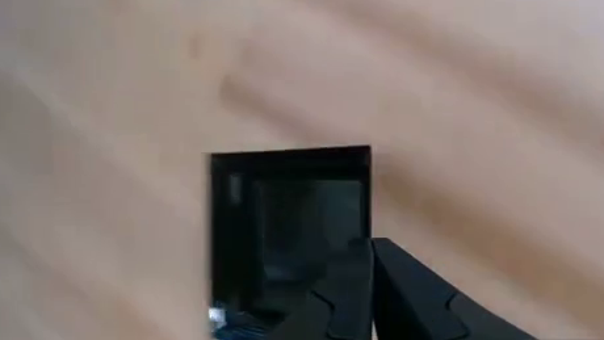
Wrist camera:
### For this image, determine the depth of the small square plate at (286, 233). (in cm) Just the number.
14.8

### How far does point (237, 67) lie from the point of view of this shot, in cm? Just the number.
16.0

### Need to know if point (549, 259) is further from the camera than point (146, 124). Yes or no?
no

### For this image, determine the depth of point (114, 212). (in cm) Just the number.
18.2

### What's the distance from my viewpoint to point (29, 129), in cm? Just the number.
20.2

### Quick one: depth of point (204, 201), in cm? Just the number.
16.5

### So how far away from us is point (537, 236) in this picture, in cm? Just the number.
11.9

